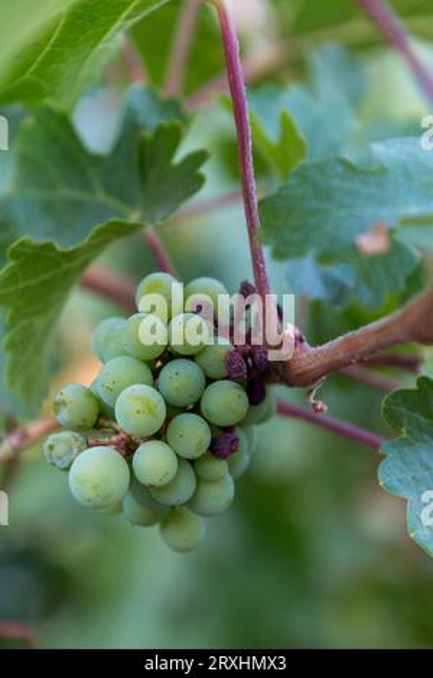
> I'm wondering whether the bunch of green grape at pixel (160, 417) is less wide than 1.6 inches.
No
> Measure the width of the green grape at pixel (100, 478) from the image. [inches]
0.5
> which is nearer, the grape stem at pixel (331, 424) or the bunch of green grape at pixel (160, 417)
bunch of green grape
> Estimate depth: the green grape at pixel (100, 478). [inches]
12.3
